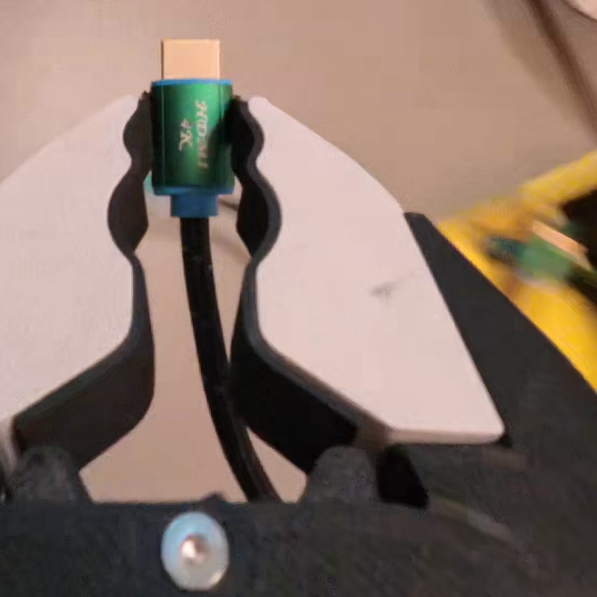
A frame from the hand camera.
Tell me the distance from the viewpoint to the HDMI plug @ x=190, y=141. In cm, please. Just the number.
12.2
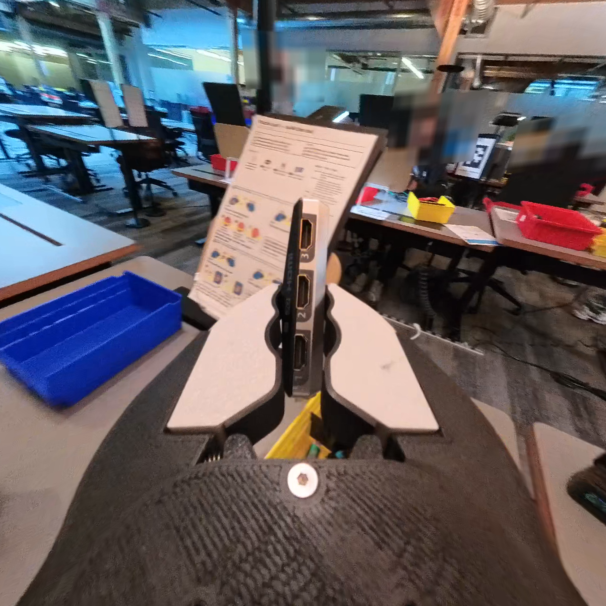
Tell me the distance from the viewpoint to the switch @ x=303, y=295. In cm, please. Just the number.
11.5
